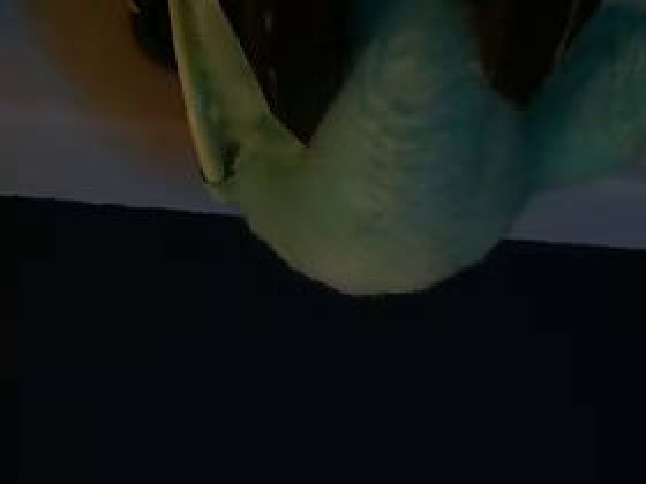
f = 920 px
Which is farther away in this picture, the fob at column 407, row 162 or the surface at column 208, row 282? surface at column 208, row 282
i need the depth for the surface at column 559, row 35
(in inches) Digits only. 3.3
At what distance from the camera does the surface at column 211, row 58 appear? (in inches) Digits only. 4.2
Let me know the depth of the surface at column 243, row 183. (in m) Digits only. 0.114
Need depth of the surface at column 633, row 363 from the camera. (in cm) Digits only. 23.8
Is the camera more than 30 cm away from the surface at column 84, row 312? no
